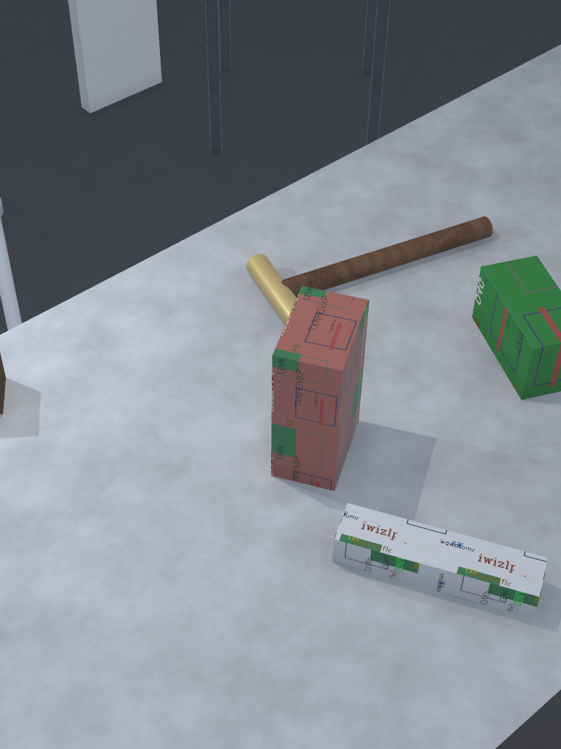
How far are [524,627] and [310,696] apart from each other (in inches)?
7.84

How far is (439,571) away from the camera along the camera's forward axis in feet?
3.380

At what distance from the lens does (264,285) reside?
51.29 inches

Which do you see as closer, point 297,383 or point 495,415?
point 297,383

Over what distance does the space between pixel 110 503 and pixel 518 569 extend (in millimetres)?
381

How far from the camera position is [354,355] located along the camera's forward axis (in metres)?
1.058

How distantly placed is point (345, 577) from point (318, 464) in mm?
111

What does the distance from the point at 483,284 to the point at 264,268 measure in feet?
0.794

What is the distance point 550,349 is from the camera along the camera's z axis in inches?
46.02

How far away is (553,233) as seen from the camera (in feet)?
4.601

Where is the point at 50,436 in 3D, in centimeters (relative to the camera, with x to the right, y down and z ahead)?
(-22.8, 6.1, 117.3)

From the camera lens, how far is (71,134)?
2957 mm

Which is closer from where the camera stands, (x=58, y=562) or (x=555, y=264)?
(x=58, y=562)

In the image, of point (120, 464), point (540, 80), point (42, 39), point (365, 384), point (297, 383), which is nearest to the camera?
point (297, 383)

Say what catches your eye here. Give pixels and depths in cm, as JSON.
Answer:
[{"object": "hammer", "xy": [360, 264], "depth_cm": 132.4}]

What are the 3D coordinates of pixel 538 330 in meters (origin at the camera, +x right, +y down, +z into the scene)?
(0.257, -0.044, 1.179)

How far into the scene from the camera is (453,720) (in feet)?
3.169

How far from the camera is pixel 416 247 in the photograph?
1346mm
